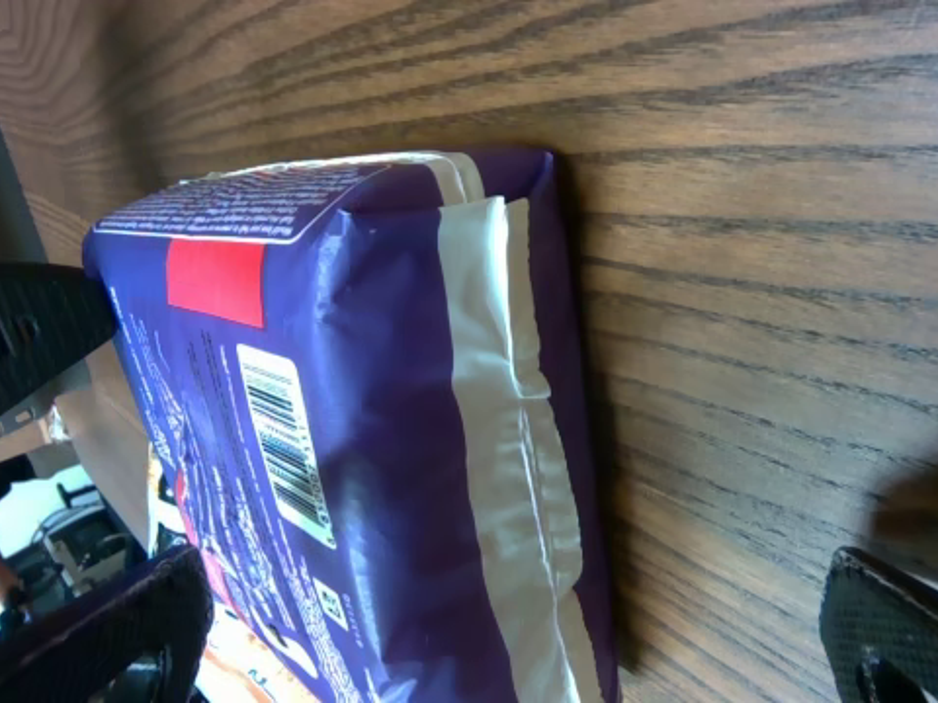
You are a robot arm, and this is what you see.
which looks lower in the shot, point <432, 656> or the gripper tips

point <432, 656>

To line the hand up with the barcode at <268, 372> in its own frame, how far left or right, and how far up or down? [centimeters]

left 3.8; up 2.6

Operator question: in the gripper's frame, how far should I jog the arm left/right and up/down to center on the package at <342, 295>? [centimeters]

left 2.3; up 4.2

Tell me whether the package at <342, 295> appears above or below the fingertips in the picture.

above

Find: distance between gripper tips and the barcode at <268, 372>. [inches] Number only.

1.9

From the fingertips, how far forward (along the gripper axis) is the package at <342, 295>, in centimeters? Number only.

0.8

